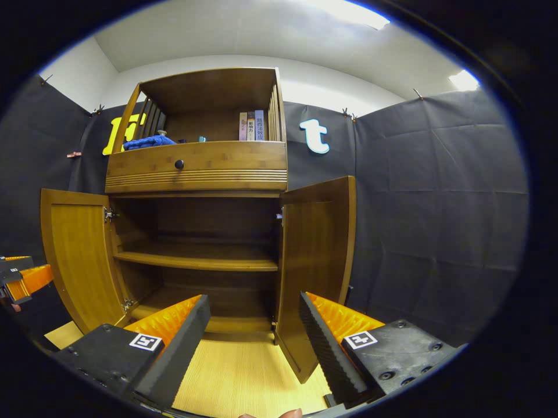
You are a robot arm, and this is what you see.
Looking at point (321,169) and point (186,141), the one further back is point (321,169).
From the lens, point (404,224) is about 0.87 m away.
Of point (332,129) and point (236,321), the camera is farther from point (332,129).
